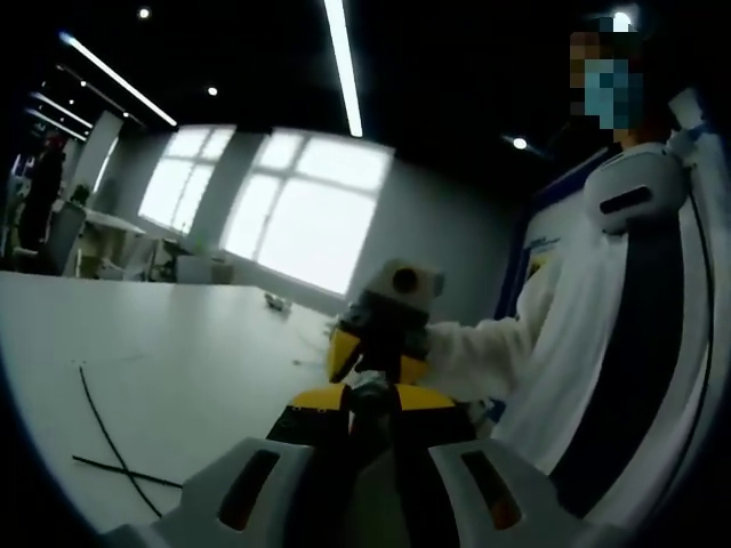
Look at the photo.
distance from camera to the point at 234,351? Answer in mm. 734 millimetres
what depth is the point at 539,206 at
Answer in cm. 191.1 centimetres
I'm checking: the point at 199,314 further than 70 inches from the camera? nope
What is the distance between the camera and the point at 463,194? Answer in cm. 240.3 centimetres
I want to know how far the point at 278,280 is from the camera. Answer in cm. 249.6 centimetres
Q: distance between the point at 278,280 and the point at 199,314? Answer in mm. 1634 millimetres
